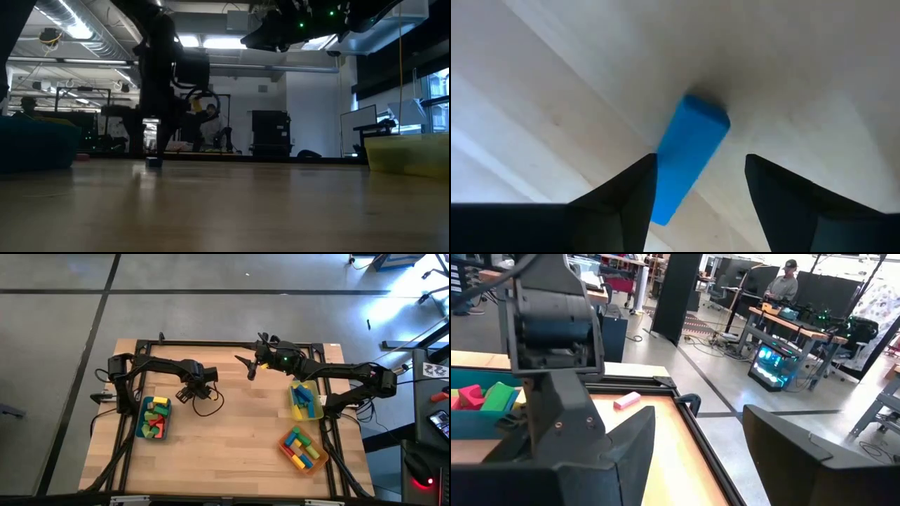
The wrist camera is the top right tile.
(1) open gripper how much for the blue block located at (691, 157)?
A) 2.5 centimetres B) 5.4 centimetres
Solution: A
